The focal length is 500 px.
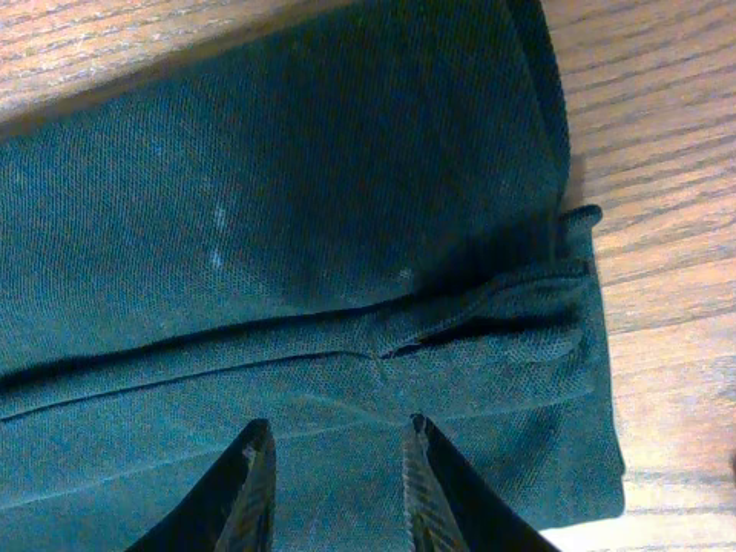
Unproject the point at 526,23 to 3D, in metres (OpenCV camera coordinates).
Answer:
(0.035, -0.057, 0.113)

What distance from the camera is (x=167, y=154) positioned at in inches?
4.74

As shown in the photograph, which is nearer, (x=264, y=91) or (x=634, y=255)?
(x=264, y=91)

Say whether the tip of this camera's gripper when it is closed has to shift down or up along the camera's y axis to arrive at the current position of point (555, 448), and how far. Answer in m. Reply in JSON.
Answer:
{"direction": "down", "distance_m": 0.021}

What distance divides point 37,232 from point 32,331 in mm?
32

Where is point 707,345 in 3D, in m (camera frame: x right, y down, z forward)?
(0.100, 0.021, 0.153)

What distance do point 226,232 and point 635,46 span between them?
0.109m

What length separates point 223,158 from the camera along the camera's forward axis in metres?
0.121

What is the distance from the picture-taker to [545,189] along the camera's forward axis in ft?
0.415

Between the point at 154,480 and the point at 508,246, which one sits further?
the point at 154,480

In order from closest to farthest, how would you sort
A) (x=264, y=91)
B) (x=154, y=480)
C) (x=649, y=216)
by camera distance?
(x=264, y=91)
(x=649, y=216)
(x=154, y=480)

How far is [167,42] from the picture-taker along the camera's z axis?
11.5 cm

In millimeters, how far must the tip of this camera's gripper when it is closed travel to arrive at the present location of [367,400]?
58

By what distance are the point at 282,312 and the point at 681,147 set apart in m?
0.112

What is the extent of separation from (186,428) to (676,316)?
153 millimetres

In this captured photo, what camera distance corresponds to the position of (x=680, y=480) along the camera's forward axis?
0.173 meters

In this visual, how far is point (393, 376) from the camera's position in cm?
14.7

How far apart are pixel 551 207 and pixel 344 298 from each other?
5.9 centimetres

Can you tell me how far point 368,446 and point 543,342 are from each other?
6.6 cm

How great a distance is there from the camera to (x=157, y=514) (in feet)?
0.576

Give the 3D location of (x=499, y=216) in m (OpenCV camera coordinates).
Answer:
(0.033, -0.015, 0.130)

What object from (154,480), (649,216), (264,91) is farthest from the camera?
(154,480)

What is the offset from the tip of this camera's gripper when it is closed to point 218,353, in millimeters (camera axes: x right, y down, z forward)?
(-38, -12, 50)

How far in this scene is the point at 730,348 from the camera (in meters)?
0.153

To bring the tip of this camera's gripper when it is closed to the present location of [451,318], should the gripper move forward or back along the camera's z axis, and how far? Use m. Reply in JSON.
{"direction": "forward", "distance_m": 0.045}

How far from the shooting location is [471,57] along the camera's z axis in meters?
0.114

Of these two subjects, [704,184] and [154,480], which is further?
[154,480]
